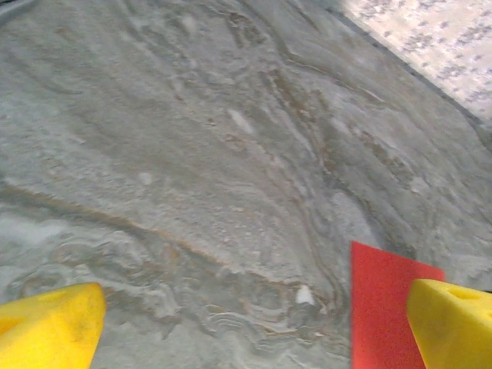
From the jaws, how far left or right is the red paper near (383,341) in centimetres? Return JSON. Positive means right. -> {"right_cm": 14}
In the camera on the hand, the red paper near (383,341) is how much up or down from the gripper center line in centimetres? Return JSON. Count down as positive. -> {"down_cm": 22}
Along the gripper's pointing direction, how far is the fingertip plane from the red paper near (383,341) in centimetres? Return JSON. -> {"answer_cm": 15}
